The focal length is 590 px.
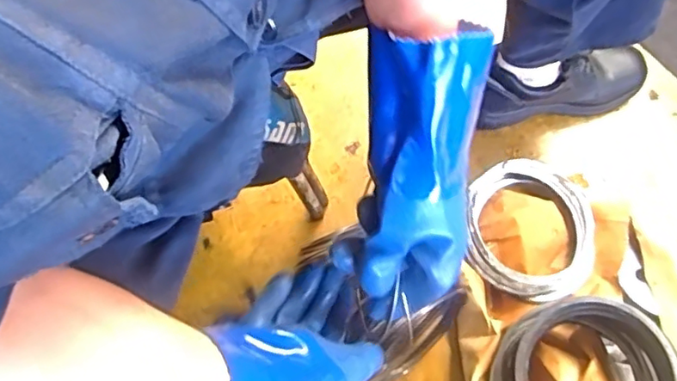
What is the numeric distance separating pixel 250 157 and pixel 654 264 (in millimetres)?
572

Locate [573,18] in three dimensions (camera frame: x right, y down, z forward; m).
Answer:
(0.224, -0.164, 0.536)

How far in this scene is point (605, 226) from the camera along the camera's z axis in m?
0.750

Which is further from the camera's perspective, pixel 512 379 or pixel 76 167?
pixel 512 379

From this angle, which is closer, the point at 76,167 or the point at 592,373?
the point at 76,167

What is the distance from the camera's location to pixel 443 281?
464 millimetres

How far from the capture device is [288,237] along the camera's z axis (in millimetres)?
781

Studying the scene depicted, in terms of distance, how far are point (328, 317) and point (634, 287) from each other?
420 mm

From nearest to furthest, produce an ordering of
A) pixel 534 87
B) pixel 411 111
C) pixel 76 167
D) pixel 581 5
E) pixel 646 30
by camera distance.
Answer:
pixel 76 167 → pixel 411 111 → pixel 581 5 → pixel 646 30 → pixel 534 87

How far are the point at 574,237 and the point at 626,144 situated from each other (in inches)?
6.50

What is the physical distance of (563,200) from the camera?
763 millimetres

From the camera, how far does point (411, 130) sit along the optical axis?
15.59 inches

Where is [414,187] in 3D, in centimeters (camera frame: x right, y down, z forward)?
(5.5, -0.3, 41.6)

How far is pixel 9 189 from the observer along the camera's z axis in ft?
0.510

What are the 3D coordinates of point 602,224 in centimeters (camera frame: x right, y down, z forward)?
(35.0, 4.3, 75.3)

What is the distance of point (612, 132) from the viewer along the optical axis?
2.642 feet

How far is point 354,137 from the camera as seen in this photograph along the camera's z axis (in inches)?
31.70

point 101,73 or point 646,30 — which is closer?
point 101,73

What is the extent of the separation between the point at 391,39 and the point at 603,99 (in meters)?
0.529

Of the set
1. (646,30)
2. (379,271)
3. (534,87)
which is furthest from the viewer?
(534,87)

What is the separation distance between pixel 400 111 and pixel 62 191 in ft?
0.877

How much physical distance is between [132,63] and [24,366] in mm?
156

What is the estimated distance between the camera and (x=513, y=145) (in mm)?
804
